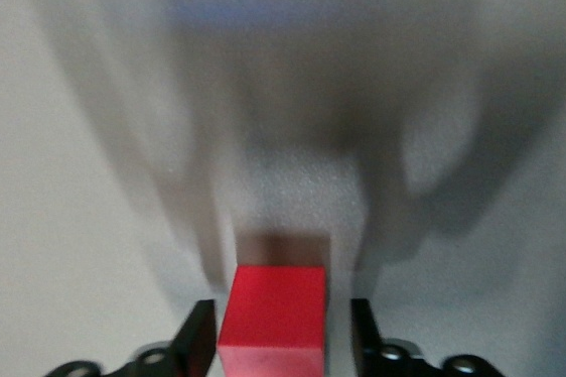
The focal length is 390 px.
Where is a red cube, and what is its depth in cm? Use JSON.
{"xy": [271, 339], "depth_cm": 12.7}
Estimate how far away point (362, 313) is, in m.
0.142
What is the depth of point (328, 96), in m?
0.112
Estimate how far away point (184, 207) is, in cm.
14.0
